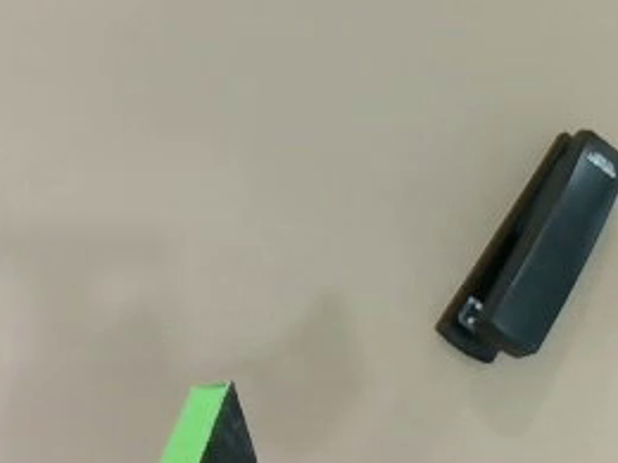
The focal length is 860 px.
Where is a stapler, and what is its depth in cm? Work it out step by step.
Position in the image: (538, 248)
Edge pixels: (473, 357), (610, 146)
Apparent span = √((610 - 473)² + (357 - 146)²) = 252 px
Real span ≈ 12.0 cm
Distance = focal length × real span / apparent span = 860 × 12.0 / 252 = 41.0 cm
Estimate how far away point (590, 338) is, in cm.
42.5
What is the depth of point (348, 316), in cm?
39.7
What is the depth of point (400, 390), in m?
0.398
